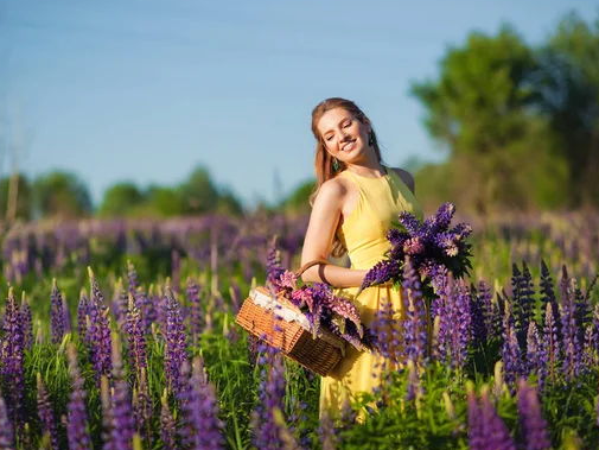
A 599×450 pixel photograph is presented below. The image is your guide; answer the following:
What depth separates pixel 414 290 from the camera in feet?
11.7

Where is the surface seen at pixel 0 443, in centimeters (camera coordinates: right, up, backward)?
(-107, -78, -267)

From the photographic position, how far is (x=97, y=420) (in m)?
3.67

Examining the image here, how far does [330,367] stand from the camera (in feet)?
12.3

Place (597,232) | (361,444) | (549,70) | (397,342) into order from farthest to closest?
1. (549,70)
2. (597,232)
3. (397,342)
4. (361,444)

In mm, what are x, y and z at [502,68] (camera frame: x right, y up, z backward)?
(9970, 7700, -37595)

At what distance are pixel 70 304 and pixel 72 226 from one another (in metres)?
9.20

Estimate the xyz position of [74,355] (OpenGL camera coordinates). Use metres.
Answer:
(-0.86, -0.50, -2.88)

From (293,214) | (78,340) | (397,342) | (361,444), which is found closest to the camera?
(361,444)

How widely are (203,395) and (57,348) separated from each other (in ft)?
8.01

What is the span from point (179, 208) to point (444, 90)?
1770 centimetres

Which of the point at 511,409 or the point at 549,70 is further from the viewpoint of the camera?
the point at 549,70

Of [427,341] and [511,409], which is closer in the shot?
[511,409]

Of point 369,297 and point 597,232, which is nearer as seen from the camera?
point 369,297

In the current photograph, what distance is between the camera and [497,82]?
3699 cm

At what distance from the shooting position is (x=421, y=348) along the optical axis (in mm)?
3317

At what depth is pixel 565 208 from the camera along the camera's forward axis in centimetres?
3152

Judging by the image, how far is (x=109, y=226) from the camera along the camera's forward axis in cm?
1584

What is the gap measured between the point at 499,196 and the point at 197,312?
33329 millimetres

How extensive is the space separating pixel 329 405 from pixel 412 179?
156 cm

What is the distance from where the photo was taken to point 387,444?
118 inches

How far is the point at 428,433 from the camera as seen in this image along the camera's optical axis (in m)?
3.00

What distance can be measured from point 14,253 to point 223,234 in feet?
13.0
